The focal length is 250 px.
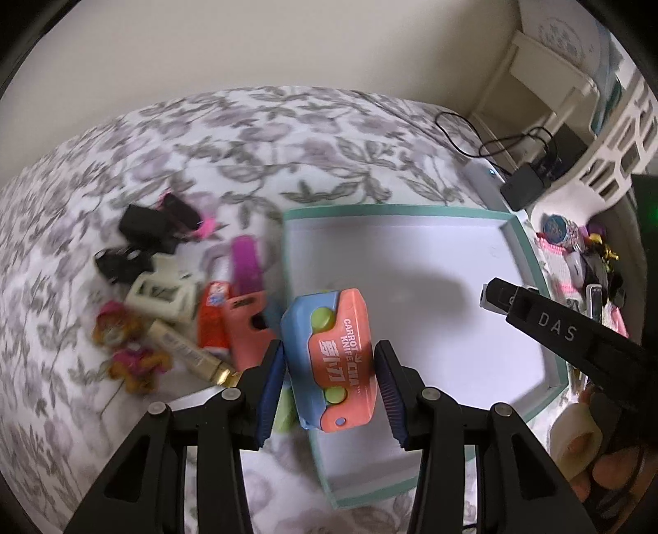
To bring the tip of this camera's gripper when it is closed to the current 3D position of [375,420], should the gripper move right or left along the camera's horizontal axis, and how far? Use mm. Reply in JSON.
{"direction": "right", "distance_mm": 37}

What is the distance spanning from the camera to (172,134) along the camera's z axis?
0.259 metres

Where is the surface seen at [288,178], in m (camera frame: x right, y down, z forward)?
(-0.040, -0.107, 0.244)

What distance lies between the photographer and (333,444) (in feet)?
0.529

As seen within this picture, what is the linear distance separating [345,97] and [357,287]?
34.6 cm

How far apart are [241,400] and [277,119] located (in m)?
0.344

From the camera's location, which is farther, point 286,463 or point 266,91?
point 266,91

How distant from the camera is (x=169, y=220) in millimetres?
176

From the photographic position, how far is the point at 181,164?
0.237 meters

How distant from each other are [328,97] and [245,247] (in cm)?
31.2

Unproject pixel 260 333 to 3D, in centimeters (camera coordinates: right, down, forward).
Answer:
(-4.5, 3.4, 16.2)

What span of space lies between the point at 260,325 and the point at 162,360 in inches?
3.26

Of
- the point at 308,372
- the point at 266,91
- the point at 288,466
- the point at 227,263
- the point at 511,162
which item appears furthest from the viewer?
the point at 511,162

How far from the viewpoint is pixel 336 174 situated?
25.1 centimetres

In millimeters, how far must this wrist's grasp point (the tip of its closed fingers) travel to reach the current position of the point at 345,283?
89

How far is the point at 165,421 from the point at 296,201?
22.1cm

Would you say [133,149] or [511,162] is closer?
[133,149]

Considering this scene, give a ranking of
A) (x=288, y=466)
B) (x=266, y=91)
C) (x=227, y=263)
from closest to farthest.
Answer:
(x=288, y=466) < (x=227, y=263) < (x=266, y=91)

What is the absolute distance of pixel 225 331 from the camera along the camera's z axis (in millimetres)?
166

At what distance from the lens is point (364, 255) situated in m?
0.224

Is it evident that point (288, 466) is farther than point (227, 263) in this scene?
No

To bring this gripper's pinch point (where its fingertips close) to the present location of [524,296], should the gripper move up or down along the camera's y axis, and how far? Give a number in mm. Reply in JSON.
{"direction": "up", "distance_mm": 26}

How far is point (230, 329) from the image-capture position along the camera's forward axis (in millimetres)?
159

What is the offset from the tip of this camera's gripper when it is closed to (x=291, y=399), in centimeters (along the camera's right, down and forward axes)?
(-2.5, 4.7, 3.2)

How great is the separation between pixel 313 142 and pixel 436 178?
0.544ft

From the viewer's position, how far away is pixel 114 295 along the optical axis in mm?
174

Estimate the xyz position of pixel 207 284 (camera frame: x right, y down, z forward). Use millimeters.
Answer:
(-101, 2, 195)
